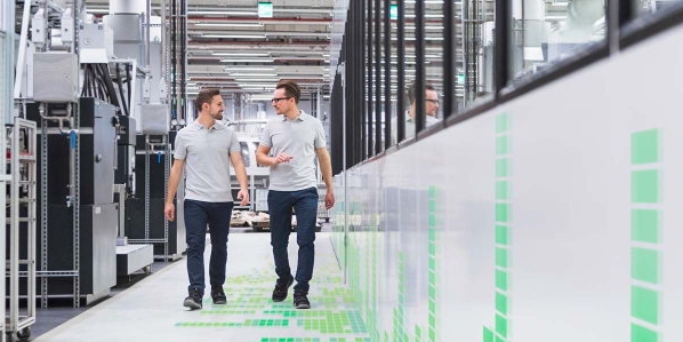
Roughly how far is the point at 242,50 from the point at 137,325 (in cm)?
1305

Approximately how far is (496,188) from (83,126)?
16.2 ft

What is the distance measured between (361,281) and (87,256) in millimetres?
2046

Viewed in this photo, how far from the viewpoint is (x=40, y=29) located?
5.72 meters

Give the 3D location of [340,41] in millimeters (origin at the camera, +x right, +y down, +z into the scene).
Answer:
(-4, -1398, 8918)

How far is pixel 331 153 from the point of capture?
12.6 m

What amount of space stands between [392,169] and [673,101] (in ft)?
8.56

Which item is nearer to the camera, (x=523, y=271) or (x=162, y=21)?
(x=523, y=271)

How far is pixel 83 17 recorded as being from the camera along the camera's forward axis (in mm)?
9076

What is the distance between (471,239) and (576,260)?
2.26 ft

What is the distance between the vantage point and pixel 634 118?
90 cm

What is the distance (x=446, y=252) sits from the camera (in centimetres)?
210

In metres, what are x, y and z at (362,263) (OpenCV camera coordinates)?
(0.13, 0.58, 5.13)

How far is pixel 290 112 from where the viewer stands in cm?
584

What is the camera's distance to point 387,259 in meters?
3.58

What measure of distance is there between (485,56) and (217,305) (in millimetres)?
4379

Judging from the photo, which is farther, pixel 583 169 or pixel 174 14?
pixel 174 14

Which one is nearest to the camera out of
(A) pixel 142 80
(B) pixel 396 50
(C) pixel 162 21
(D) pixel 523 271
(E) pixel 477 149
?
(D) pixel 523 271

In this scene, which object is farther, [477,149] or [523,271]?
[477,149]

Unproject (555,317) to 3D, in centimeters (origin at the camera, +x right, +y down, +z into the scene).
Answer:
(31, 21, 118)

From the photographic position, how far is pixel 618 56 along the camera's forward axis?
3.13 ft

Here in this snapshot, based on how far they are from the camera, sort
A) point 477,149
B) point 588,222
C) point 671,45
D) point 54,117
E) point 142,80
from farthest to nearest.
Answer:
point 142,80, point 54,117, point 477,149, point 588,222, point 671,45

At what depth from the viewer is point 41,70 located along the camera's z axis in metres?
5.53
